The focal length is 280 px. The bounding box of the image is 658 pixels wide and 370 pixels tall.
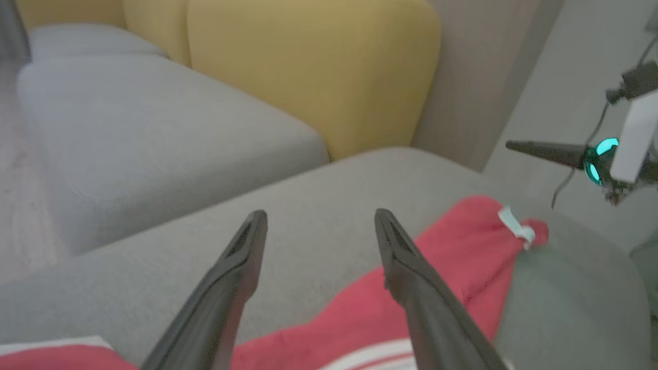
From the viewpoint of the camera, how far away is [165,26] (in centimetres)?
141.3

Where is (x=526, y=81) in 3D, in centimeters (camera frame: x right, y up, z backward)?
(62.0, 32.7, -87.8)

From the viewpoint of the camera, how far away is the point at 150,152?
486mm

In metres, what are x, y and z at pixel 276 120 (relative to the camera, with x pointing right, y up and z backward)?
(-0.138, 0.168, -0.718)

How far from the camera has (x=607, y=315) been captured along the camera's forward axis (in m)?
0.309

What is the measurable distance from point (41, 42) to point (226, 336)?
6.519 ft

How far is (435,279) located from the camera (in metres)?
0.073

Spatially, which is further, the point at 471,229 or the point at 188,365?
the point at 471,229

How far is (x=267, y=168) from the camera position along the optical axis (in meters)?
0.590

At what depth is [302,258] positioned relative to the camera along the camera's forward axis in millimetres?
292

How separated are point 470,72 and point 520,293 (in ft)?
2.164

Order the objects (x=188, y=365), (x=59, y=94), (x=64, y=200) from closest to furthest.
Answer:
(x=188, y=365), (x=64, y=200), (x=59, y=94)

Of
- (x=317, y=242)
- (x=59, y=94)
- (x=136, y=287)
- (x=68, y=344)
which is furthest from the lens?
(x=59, y=94)

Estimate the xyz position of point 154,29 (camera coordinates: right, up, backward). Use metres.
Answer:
(-0.997, 0.894, -1.535)

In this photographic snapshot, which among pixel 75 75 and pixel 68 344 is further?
pixel 75 75

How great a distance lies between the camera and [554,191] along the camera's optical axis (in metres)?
0.907

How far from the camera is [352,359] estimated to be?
0.190 m

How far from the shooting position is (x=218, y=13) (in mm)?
1038

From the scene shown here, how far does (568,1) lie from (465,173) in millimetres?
658

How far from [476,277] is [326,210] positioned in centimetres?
19.3

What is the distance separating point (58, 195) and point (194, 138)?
247 millimetres

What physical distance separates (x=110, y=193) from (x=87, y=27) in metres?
2.018
